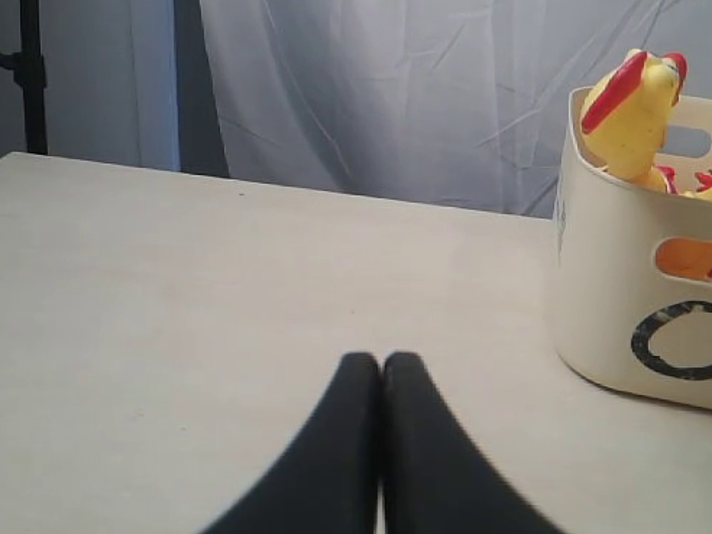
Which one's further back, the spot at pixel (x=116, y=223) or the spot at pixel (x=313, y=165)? spot at pixel (x=313, y=165)
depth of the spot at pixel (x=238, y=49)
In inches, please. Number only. 36
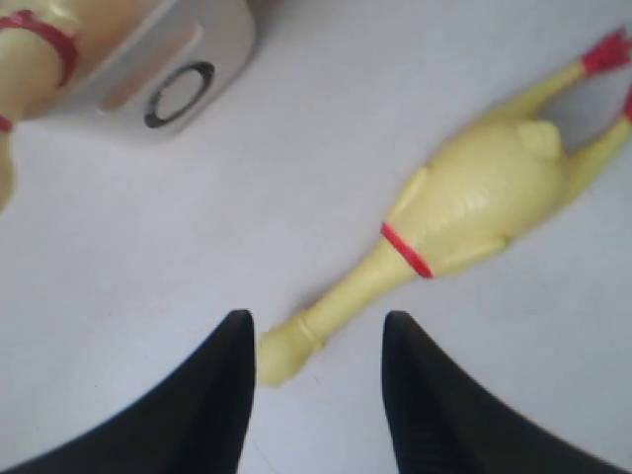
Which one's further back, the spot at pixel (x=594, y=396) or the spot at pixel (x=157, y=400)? spot at pixel (x=594, y=396)
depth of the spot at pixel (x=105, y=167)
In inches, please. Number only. 16
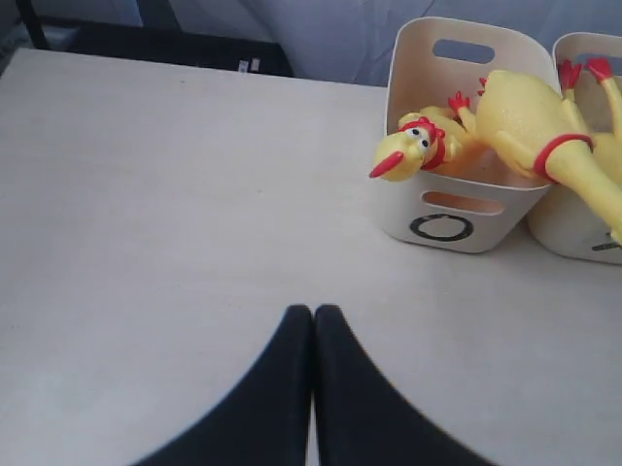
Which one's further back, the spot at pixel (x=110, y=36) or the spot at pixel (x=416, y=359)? spot at pixel (x=110, y=36)
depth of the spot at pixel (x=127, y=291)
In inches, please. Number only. 20
